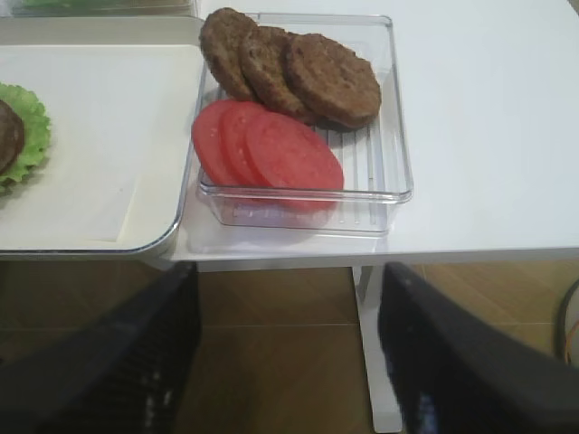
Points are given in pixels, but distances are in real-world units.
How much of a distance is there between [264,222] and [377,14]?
11.37 inches

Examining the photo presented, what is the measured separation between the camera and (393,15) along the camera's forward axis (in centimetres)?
46.7

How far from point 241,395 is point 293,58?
32.40 inches

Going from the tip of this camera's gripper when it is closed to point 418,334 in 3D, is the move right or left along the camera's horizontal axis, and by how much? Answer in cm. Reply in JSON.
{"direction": "right", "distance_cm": 2.8}

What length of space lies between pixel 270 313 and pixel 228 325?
0.104 metres

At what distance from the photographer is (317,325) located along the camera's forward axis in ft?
3.372

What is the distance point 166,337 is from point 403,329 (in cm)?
5.5

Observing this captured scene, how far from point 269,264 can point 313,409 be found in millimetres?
737

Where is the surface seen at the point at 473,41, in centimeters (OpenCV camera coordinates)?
(18.0, -16.1, 44.2)

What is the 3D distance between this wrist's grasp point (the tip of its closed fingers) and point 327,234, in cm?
19.5

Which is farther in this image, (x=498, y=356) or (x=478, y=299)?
(x=478, y=299)

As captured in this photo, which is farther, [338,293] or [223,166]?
[338,293]

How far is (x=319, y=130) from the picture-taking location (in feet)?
1.196

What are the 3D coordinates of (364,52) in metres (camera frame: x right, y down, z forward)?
(0.066, -0.138, 0.406)

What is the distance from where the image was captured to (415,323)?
3.85 inches

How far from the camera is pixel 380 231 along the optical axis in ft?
1.036

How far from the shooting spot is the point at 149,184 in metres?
0.343

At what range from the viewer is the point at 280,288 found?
1.088 metres

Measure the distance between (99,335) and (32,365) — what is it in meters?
0.013

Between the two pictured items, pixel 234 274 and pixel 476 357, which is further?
pixel 234 274

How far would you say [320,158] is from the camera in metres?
0.319

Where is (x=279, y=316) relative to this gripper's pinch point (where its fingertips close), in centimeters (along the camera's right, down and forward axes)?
(-3.0, 24.5, 92.8)

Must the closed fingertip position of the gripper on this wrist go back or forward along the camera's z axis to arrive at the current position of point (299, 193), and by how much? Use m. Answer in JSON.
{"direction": "forward", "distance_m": 0.153}

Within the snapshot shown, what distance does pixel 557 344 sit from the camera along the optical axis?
38.68 inches

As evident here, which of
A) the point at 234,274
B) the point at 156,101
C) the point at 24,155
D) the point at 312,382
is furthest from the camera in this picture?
the point at 234,274

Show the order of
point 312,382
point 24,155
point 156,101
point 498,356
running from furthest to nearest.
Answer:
point 312,382
point 156,101
point 24,155
point 498,356

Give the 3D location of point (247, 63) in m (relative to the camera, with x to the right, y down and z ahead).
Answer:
(-0.033, -0.105, 0.332)
